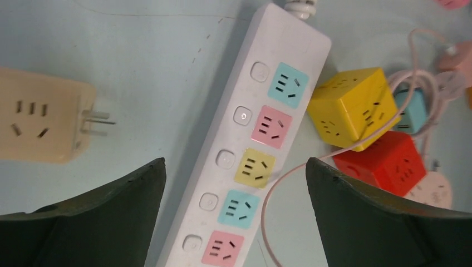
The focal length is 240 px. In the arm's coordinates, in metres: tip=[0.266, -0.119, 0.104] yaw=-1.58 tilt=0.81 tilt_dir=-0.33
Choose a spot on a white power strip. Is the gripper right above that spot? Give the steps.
White power strip: pixel (282, 55)
Where the gripper would land: (212, 147)
Gap right in the picture ~ 0.066 m
Gap up in the picture ~ 0.082 m
Picture right, in the arm's axes = (cos(yaw), sin(yaw)) = (cos(-1.58), sin(-1.58)) = (-0.009, -1.000)
Picture up, in the arm's axes = (-sin(yaw), cos(yaw)) = (1.000, -0.009)
Move = gap right * picture right + gap up * picture up = 0.066 * (-0.009, -1.000) + 0.082 * (1.000, -0.009) = (0.081, -0.067) m
Goal = tip + move = (0.266, -0.119) + (0.081, -0.067) = (0.347, -0.186) m
Distance to move = sqrt(0.081**2 + (-0.067)**2) = 0.105 m
Lined up (within 0.02 m)? 0.105 >= 0.02, so no
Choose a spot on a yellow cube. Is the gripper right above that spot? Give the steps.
Yellow cube: pixel (351, 105)
Where the gripper would land: (212, 147)
Gap right in the picture ~ 0.121 m
Gap up in the picture ~ 0.035 m
Picture right, in the arm's axes = (cos(yaw), sin(yaw)) = (cos(-1.58), sin(-1.58)) = (-0.009, -1.000)
Picture up, in the arm's axes = (-sin(yaw), cos(yaw)) = (1.000, -0.009)
Move = gap right * picture right + gap up * picture up = 0.121 * (-0.009, -1.000) + 0.035 * (1.000, -0.009) = (0.034, -0.121) m
Goal = tip + move = (0.266, -0.119) + (0.034, -0.121) = (0.300, -0.240) m
Distance to move = sqrt(0.034**2 + (-0.121)**2) = 0.126 m
Lined up (within 0.02 m)? 0.126 >= 0.02, so no
